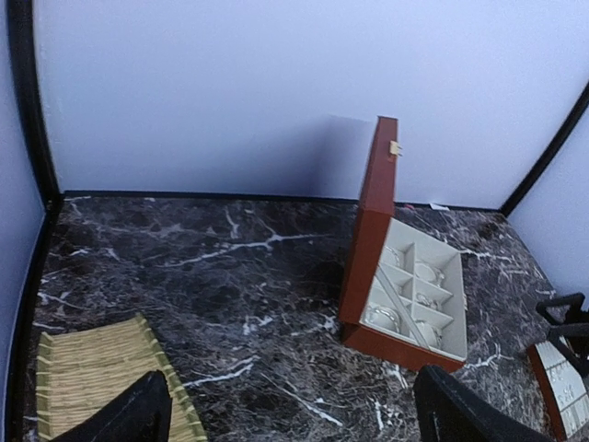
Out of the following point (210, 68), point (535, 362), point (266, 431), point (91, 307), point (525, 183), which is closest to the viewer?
point (266, 431)

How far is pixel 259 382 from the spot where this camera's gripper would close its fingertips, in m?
0.281

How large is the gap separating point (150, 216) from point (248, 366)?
272 mm

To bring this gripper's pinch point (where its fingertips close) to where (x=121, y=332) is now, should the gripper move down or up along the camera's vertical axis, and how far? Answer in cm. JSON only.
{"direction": "down", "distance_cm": 6.9}

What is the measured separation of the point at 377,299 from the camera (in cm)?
45.3

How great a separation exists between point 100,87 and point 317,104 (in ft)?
1.089

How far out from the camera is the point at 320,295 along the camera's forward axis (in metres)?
0.449

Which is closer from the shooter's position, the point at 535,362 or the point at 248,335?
the point at 248,335

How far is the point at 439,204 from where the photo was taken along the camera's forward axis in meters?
0.761

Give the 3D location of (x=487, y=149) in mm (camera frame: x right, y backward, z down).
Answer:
(488, -649, -176)

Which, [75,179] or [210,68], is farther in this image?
[75,179]

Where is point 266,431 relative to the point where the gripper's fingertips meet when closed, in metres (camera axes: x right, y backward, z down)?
(-0.025, -0.204, 0.177)

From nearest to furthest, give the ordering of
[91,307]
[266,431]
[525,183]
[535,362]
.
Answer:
[266,431] < [91,307] < [535,362] < [525,183]

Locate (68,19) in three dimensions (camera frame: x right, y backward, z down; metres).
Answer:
(-0.281, -0.281, -0.261)

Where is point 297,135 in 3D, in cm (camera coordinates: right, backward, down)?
(1.9, -51.4, -14.4)

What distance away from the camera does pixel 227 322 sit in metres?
0.381

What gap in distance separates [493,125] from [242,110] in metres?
0.561

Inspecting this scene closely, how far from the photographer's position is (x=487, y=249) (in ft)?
2.160

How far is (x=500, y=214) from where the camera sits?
0.810 meters

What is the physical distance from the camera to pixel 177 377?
0.932 ft

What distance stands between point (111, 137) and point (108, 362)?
1.070 ft

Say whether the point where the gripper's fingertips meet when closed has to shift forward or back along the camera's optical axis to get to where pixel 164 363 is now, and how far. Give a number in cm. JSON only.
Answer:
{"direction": "forward", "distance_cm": 19.9}

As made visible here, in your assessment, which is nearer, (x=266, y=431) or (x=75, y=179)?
(x=266, y=431)

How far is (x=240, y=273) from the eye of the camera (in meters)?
0.439

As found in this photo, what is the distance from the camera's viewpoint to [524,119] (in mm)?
598

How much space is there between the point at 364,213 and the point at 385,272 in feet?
0.847

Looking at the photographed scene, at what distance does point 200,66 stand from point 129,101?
0.376ft
